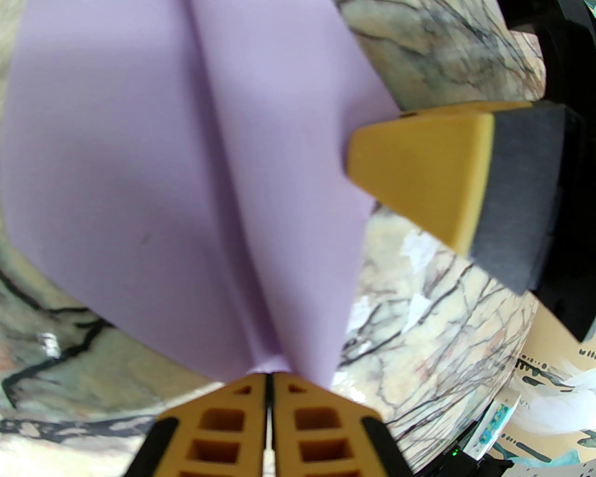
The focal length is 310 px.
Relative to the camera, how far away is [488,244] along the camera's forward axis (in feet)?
0.205

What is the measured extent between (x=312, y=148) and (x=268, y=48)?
3.0 cm

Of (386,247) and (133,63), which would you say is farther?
(386,247)

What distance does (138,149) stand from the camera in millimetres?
70

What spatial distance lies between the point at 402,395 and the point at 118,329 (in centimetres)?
17.0

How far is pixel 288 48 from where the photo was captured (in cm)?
7.4

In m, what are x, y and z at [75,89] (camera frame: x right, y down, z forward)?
(-0.048, -0.034, 0.059)

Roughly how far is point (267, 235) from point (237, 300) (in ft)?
0.080

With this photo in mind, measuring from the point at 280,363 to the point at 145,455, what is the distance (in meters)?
0.059

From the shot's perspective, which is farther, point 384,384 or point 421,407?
point 421,407

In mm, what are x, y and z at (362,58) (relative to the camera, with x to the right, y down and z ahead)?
(32, -59, 91)

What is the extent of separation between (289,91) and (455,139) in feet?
0.144

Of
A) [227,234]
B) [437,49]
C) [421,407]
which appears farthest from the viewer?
[421,407]

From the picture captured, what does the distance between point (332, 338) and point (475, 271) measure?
0.139 metres

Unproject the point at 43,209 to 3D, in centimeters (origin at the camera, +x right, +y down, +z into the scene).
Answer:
(-5.6, -0.5, 6.1)

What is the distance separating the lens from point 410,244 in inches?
4.96

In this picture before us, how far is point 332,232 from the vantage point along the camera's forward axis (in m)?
0.087

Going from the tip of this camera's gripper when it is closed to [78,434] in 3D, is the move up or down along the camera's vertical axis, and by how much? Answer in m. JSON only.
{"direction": "down", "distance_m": 0.027}

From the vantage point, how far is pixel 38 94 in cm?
5.4

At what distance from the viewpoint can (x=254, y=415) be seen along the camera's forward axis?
0.064 metres

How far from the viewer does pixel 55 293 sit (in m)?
0.066

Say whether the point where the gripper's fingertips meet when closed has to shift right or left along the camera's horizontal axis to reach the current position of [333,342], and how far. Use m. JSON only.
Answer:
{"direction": "right", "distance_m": 0.026}

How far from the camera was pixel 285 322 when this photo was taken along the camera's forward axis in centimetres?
8.6

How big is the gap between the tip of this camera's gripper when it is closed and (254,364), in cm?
0.4

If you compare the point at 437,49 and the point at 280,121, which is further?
the point at 437,49

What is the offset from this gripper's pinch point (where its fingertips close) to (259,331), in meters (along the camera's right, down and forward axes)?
(0.002, -0.014, 0.003)

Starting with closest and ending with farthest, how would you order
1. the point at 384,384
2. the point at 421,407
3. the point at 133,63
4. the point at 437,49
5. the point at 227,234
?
the point at 133,63
the point at 227,234
the point at 437,49
the point at 384,384
the point at 421,407
